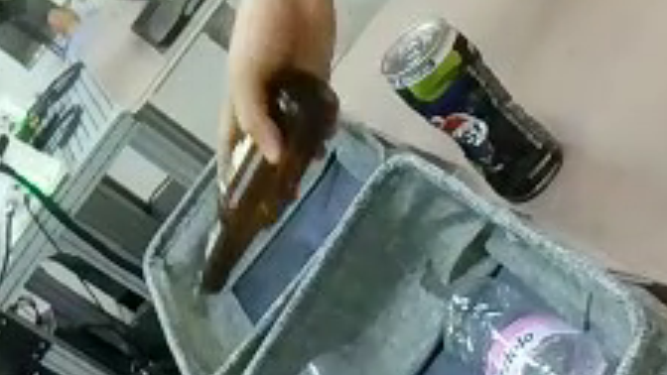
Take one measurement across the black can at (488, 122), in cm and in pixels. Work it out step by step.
Physical span ≈ 14.1 cm
Opposite edges: (401, 35), (549, 183)
Span in pixels = √((549 - 401)² + (183 - 35)²) = 209 px
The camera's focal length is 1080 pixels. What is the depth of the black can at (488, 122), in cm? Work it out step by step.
Distance = focal length × physical span / span in pixels = 1080 × 14.1 / 209 = 72.9 cm
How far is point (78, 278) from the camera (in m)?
2.508
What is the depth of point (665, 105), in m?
0.663
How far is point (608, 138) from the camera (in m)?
0.695
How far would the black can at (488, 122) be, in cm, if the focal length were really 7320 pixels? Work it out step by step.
Distance = focal length × physical span / span in pixels = 7320 × 14.1 / 209 = 493.8 cm
